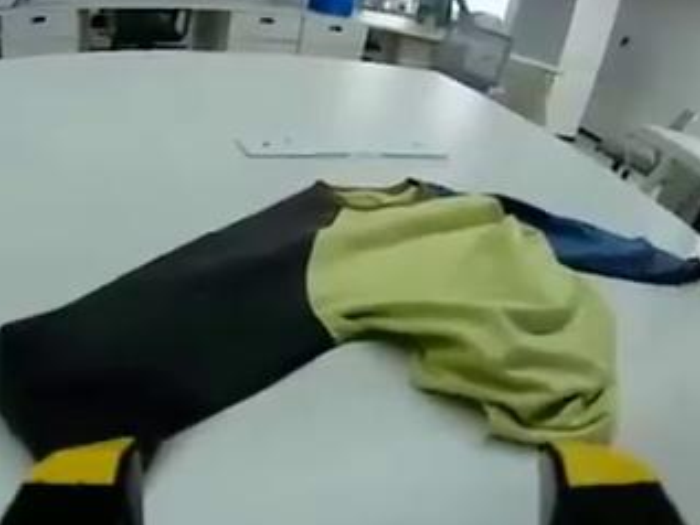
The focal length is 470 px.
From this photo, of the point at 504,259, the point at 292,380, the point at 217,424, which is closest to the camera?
the point at 217,424

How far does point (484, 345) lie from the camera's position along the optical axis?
27.1 cm

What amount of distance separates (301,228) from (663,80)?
17.523 ft

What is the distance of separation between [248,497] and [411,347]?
0.151 metres

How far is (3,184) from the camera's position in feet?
1.194

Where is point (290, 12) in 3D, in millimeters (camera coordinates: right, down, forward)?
(-311, -1338, 2221)

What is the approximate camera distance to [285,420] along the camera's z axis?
24.3 centimetres

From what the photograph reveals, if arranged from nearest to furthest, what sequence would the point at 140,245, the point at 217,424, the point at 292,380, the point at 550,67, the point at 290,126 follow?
the point at 217,424, the point at 292,380, the point at 140,245, the point at 290,126, the point at 550,67

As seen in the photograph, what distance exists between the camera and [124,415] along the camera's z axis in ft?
0.676

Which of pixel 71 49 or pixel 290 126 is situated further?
pixel 71 49

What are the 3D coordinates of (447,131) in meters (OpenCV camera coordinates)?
(0.167, -0.223, 0.761)

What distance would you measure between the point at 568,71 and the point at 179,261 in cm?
472.3

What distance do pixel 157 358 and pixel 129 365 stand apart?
0.059 ft

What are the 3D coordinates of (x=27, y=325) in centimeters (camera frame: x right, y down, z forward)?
(-18.6, 3.8, 22.1)

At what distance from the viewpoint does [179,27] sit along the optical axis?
2.921 m

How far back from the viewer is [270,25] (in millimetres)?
2218

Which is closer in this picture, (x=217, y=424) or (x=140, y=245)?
(x=217, y=424)

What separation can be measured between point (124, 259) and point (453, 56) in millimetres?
2822

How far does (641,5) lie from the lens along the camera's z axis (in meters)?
3.953

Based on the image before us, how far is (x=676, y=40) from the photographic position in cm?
370.2

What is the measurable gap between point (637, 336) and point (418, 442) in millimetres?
267

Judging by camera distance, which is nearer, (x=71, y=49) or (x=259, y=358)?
(x=259, y=358)

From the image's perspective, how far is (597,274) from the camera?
459 mm
